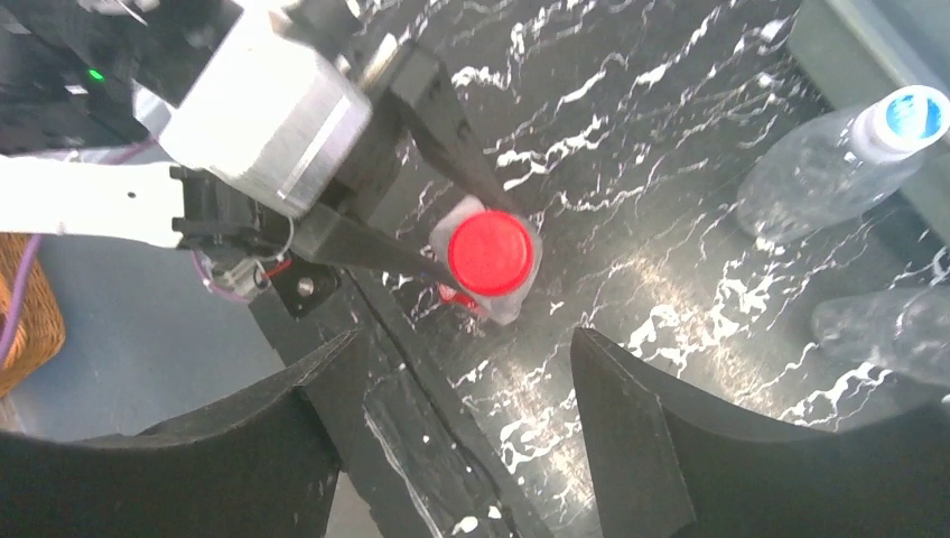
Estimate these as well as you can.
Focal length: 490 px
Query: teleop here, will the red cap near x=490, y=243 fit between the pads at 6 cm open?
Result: Yes.
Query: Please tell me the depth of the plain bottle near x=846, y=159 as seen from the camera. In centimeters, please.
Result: 26.5 cm or so.
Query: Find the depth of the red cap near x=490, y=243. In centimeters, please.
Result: The depth is 17.7 cm.
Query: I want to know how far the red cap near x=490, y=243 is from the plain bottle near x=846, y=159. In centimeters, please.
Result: It's about 22.4 cm.
